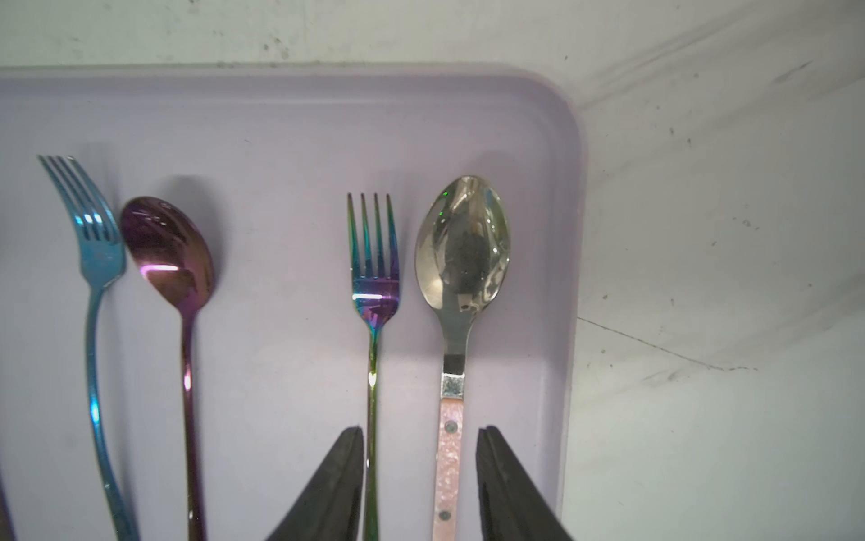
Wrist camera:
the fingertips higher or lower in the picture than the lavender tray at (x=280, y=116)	lower
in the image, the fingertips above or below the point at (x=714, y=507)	above
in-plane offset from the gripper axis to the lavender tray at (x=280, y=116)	6.7 cm left, 8.5 cm up
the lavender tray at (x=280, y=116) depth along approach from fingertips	9.1 cm
